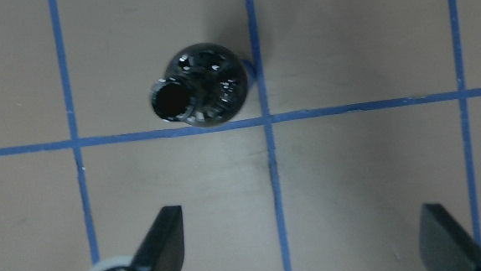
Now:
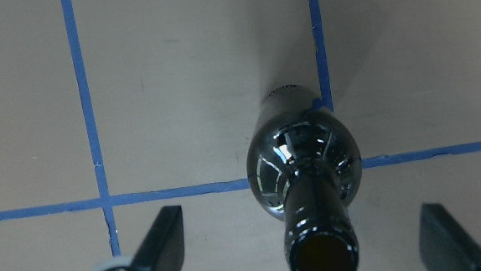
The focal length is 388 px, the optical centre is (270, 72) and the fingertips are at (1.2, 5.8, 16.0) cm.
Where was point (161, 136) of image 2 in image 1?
[122, 88]
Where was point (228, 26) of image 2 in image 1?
out of view
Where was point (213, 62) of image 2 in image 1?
[164, 28]
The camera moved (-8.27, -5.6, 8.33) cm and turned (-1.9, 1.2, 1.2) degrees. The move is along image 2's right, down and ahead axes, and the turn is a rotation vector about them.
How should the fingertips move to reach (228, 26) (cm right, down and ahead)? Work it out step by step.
In image 1: out of view, so can't triangulate
Depth: about 38.2 cm
Right of the camera = (x - centre x) * depth / focal length = (228 - 270) * 38.2 / 388 = -4.1 cm
Down from the camera = (y - centre y) * depth / focal length = (26 - 72) * 38.2 / 388 = -4.5 cm
From the fingertips = (right, down, depth) - fingertips = (-4.1, -4.5, 38.2) - (1.2, 5.8, 16.0) = (-5.3, -10.3, 22.2) cm
Between the fingers? no
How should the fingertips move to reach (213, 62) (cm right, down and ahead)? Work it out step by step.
In image 1: (164, 28)
Lens distortion: small
With the camera's turn undone = (164, 28) rotated by (1.9, -1.2, -1.2) degrees = (154, 17)
Shift in x = 154 - 213 = -59 px
Pixels from centre = 154 - 270 = -116 px
Depth = (focal length * move right - pixels from centre * move ahead) / shift = (388 * (-8.27) - (-116) * 8.33) / (-59) = (-3208.76 - (-966.28)) / (-59) = -2242.48 / (-59) = 38.0 cm
Right of the camera = (x - centre x) * depth / focal length = (213 - 270) * 38.0 / 388 = -5.6 cm
Down from the camera = (y - centre y) * depth / focal length = (62 - 72) * 38.0 / 388 = -1.0 cm
From the fingertips = (right, down, depth) - fingertips = (-5.6, -1.0, 38.0) - (1.2, 5.8, 16.0) = (-6.8, -6.8, 22.0) cm
Between the fingers? no
